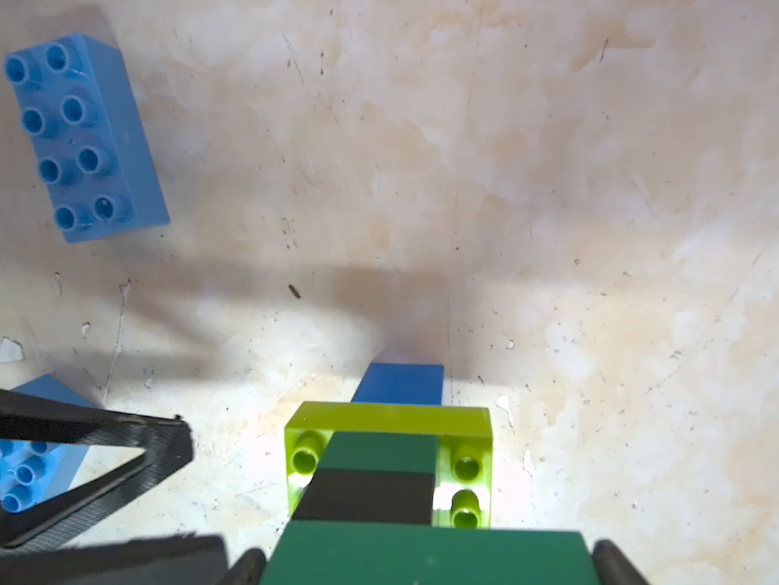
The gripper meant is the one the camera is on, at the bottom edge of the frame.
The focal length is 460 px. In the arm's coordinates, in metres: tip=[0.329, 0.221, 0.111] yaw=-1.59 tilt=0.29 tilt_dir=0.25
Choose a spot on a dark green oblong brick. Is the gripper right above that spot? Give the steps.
Dark green oblong brick: at (429, 575)
Going straight down, the gripper lands at: (427, 573)
Error right in the image ≈ 0.001 m
Error up in the image ≈ 0.007 m
Image right, in the arm's axes = (cos(yaw), sin(yaw)) = (cos(-1.59), sin(-1.59)) = (-0.019, -1.000)
Image up, in the arm's axes = (-sin(yaw), cos(yaw)) = (1.000, -0.019)
Move = error right * image right + error up * image up = 0.001 * (-0.019, -1.000) + 0.007 * (1.000, -0.019) = (0.007, -0.001) m
Goal = tip + move = (0.329, 0.221) + (0.007, -0.001) = (0.336, 0.220) m
Length of the move = sqrt(0.007^2 + (-0.001)^2) = 0.007 m
Lined up (within 0.02 m)? 0.007 < 0.02, so yes
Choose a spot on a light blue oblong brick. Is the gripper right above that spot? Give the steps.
Light blue oblong brick: at (83, 138)
Going straight down, the gripper lands at: (427, 573)
Error right in the image ≈ -0.132 m
Error up in the image ≈ 0.094 m
Image right, in the arm's axes = (cos(yaw), sin(yaw)) = (cos(-1.59), sin(-1.59)) = (-0.019, -1.000)
Image up, in the arm's axes = (-sin(yaw), cos(yaw)) = (1.000, -0.019)
Move = error right * image right + error up * image up = -0.132 * (-0.019, -1.000) + 0.094 * (1.000, -0.019) = (0.097, 0.130) m
Goal = tip + move = (0.329, 0.221) + (0.097, 0.130) = (0.426, 0.351) m
Length of the move = sqrt(0.097^2 + 0.130^2) = 0.162 m
Lined up (within 0.02 m)? 0.162 >= 0.02, so no
